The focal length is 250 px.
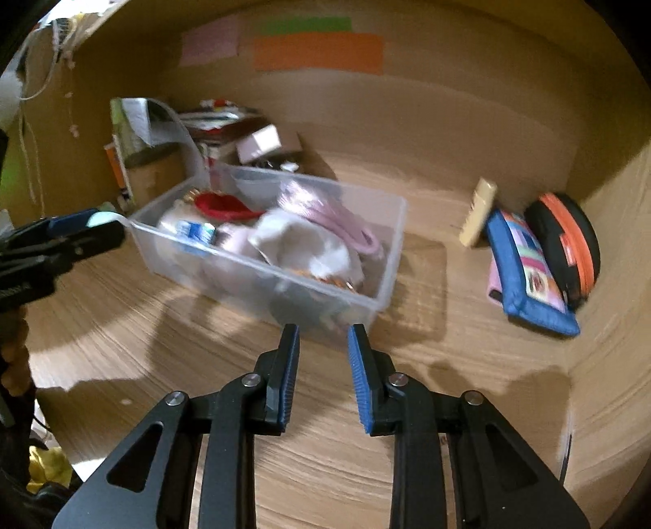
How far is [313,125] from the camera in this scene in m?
0.34

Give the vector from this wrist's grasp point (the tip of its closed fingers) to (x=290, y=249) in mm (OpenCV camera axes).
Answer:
(-24, -52, 50)

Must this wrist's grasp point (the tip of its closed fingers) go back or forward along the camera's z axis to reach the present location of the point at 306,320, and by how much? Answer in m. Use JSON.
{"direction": "forward", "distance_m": 0.056}

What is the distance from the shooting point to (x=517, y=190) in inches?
10.89

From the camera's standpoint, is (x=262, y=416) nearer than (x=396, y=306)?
Yes

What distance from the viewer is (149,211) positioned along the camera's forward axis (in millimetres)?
218

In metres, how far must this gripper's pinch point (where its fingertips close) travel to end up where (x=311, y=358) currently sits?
0.07

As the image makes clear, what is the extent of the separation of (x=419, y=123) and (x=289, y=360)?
1.118ft

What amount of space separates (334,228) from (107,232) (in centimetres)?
17.8

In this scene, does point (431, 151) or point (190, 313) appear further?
point (431, 151)

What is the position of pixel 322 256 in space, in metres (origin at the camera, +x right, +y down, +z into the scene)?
(0.001, -0.010, 0.187)

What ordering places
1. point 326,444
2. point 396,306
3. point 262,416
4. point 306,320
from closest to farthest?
point 262,416 < point 326,444 < point 306,320 < point 396,306

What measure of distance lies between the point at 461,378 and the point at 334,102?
37.5cm

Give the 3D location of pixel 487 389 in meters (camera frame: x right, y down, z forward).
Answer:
(0.146, 0.105, 0.168)

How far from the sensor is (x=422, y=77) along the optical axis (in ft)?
0.79

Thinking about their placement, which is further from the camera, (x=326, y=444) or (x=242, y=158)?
(x=242, y=158)

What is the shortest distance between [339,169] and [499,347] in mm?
331

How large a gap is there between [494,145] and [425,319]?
26.4 centimetres

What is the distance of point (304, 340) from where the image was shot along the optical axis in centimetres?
20.6

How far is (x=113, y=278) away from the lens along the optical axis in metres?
0.24

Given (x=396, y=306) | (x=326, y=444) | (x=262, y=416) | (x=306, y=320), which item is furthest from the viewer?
(x=396, y=306)

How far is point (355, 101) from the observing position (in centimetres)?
29.6

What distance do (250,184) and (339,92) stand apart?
187mm

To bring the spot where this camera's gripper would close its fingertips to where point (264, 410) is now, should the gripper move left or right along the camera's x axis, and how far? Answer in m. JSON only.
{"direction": "left", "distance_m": 0.019}

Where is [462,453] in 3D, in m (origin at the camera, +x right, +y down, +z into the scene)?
(0.040, 0.052, 0.049)

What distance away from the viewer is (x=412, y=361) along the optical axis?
0.637 ft

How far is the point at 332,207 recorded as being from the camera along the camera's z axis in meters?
0.21
